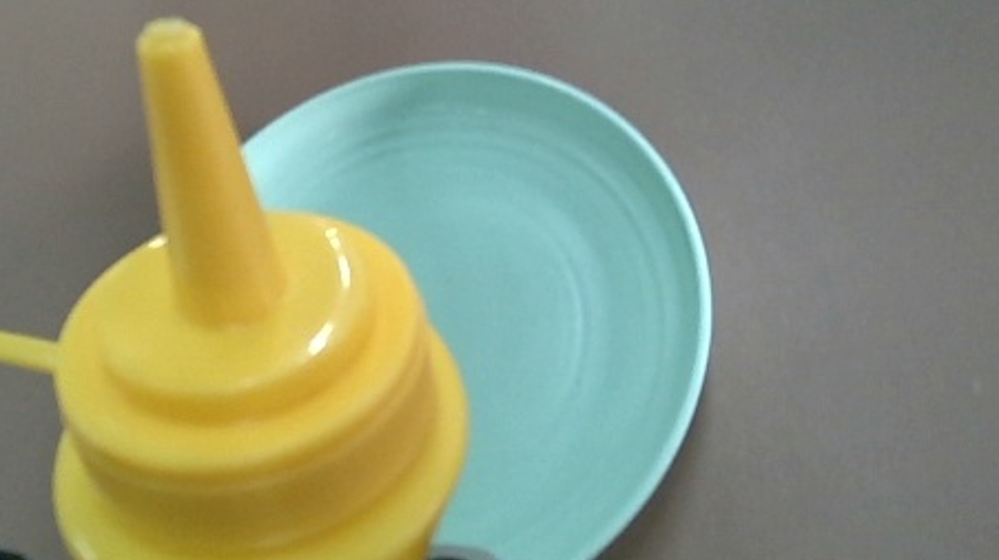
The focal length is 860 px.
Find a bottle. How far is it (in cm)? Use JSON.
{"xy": [262, 397], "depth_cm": 8.4}
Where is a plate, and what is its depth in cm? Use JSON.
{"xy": [548, 237], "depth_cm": 29.5}
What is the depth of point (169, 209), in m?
0.085
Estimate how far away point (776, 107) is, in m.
0.299
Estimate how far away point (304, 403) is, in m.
0.085
